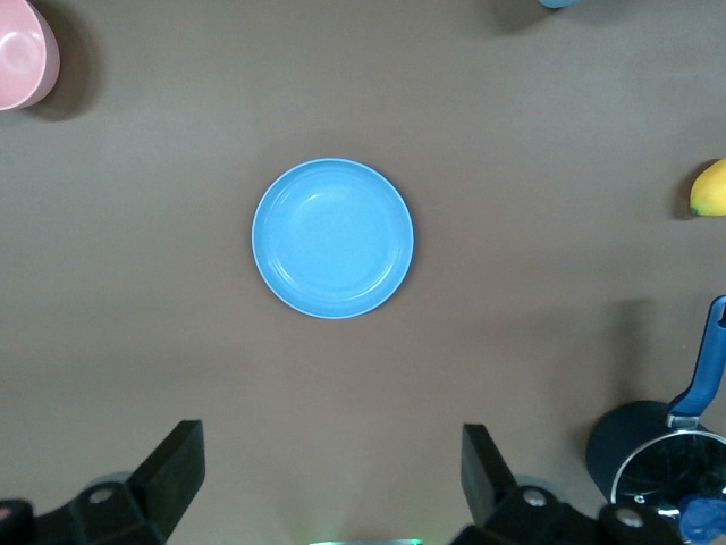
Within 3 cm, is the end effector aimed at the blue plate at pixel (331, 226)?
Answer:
no
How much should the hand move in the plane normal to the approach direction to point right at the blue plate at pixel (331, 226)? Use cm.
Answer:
left: 2.8 cm, up: 7.4 cm
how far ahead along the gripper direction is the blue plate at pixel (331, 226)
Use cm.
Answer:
40.2 cm
